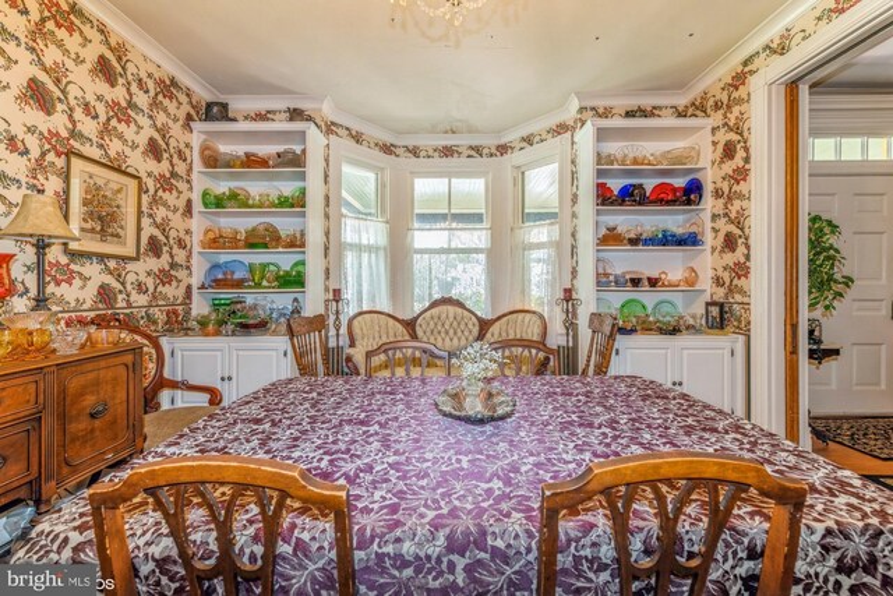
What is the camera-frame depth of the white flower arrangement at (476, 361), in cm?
135.2
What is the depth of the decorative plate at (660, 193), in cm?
331.8
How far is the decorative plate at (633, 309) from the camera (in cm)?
343.8
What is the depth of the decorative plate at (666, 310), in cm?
344.5
